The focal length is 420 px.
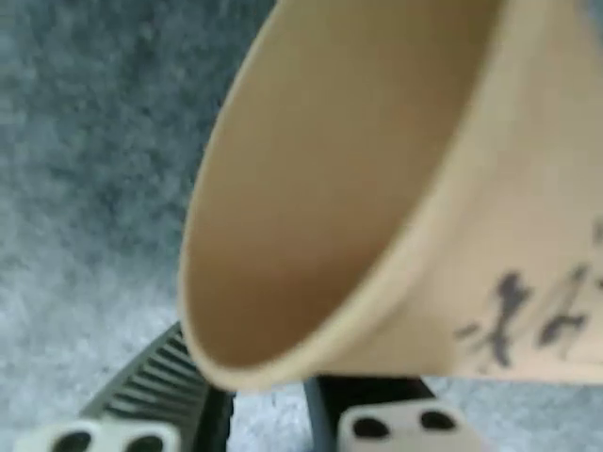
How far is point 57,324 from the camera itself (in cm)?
12.3

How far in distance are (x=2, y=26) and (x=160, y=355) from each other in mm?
80

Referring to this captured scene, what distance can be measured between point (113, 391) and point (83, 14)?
0.274ft

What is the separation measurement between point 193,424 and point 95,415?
0.018 meters

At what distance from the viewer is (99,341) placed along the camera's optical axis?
5.03 inches

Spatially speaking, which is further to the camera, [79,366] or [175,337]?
[79,366]

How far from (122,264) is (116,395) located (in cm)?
4.7

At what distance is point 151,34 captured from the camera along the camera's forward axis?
0.340 feet

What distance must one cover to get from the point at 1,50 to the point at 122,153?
3.4cm

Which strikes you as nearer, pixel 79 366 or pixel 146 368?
pixel 146 368

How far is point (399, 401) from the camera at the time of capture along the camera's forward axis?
0.268 ft

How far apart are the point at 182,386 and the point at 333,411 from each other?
3.0cm

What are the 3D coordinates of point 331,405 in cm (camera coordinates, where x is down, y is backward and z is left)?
(3.4, -8.2, -0.6)

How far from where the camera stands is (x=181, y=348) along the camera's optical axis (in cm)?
9.6

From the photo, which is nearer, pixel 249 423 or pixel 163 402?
pixel 163 402

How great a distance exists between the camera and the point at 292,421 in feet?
0.511

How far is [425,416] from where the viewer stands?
0.076 m

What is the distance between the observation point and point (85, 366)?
5.10 inches

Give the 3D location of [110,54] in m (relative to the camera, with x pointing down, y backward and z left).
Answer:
(-0.042, -0.103, 0.045)

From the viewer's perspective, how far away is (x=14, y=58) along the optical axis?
9.7 cm

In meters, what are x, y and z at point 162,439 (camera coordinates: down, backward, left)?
(0.035, -0.071, 0.023)
